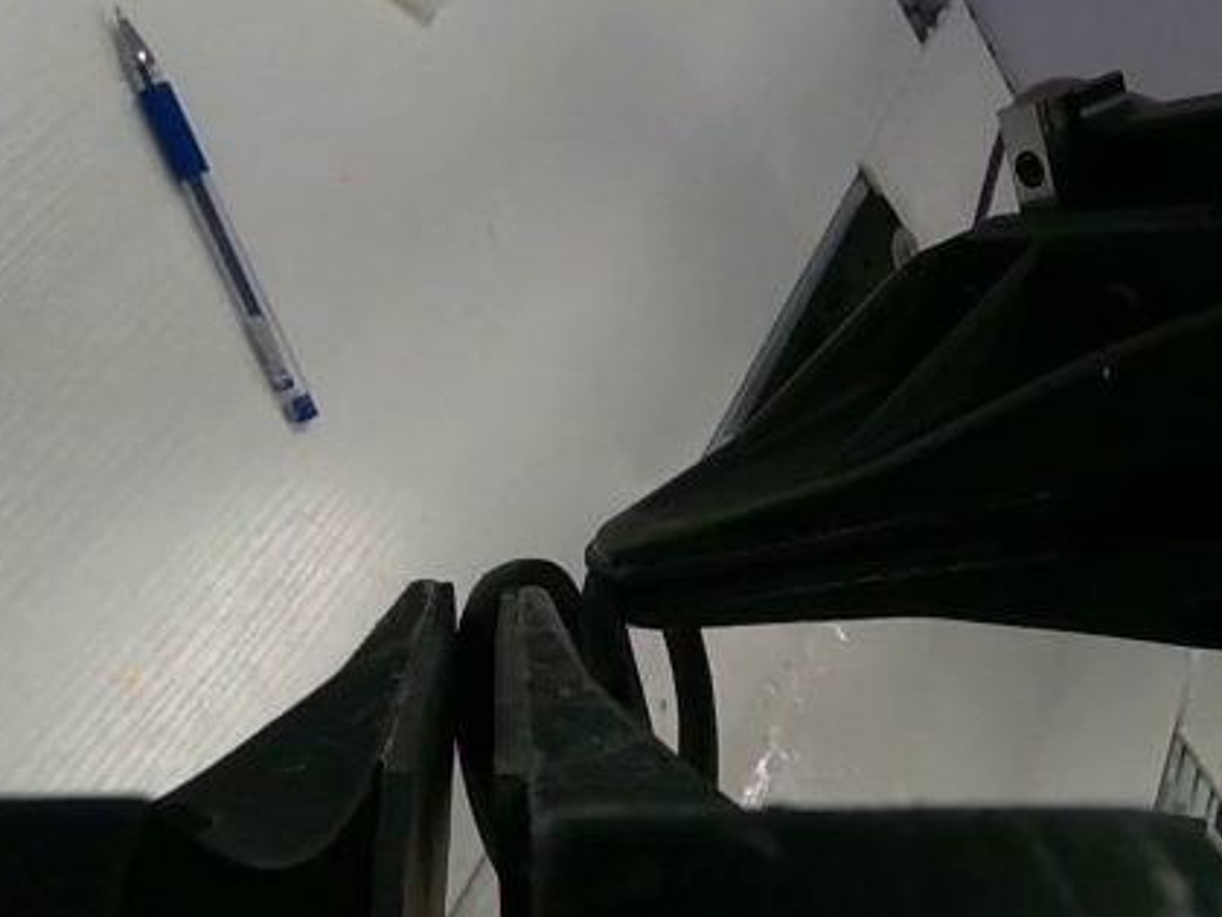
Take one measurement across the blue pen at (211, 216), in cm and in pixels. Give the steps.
Actual size ≈ 13.8 cm
Endpoints: (114, 10), (308, 420)
Size in pixels = √((308 - 114)² + (420 - 10)²) = 454 px
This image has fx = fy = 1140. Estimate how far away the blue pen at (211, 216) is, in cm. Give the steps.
Depth = focal length · actual size / size in pixels = 1140 · 13.8 / 454 = 34.7 cm
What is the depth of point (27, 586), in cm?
31.2
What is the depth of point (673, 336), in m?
0.504
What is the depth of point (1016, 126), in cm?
17.6
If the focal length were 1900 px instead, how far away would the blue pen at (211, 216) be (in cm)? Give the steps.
Depth = focal length · actual size / size in pixels = 1900 · 13.8 / 454 = 57.8 cm
